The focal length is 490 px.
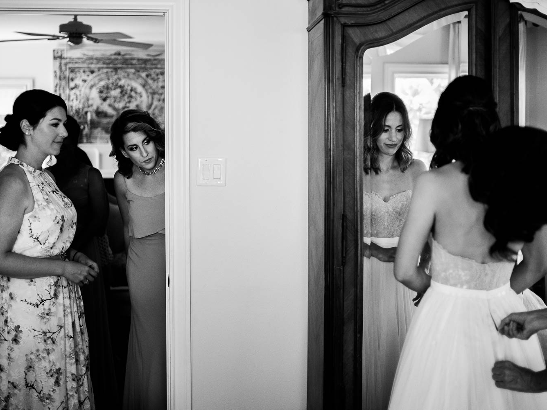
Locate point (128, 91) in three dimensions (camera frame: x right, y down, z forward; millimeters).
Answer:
(-1552, -1210, 5208)

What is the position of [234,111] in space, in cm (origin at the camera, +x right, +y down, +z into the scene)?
(-16, -39, 202)

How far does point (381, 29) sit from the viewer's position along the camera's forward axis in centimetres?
166

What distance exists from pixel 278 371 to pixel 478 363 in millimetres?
986

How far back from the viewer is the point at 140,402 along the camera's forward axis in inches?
97.6

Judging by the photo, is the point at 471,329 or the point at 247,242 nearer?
the point at 471,329

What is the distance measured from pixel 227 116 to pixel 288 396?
122cm

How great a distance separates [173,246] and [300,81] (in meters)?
0.87

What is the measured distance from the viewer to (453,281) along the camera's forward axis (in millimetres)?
1341

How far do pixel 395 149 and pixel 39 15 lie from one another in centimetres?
415

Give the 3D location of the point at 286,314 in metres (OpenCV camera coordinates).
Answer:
(0.06, 0.47, 2.08)

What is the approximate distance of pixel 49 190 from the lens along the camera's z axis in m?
1.96

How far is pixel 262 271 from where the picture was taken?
6.79 feet

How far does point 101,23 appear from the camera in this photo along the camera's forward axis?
15.7 feet

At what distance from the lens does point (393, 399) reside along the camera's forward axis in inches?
55.2

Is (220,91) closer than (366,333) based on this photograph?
No

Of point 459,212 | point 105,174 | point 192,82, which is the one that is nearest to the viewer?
point 459,212

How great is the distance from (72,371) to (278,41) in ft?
5.19

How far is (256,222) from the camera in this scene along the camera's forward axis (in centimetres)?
206

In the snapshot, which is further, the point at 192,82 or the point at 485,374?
the point at 192,82

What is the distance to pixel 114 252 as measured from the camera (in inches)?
160

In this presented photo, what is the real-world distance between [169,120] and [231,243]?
0.57 metres

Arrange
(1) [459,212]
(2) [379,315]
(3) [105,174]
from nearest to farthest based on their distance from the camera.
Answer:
1. (1) [459,212]
2. (2) [379,315]
3. (3) [105,174]
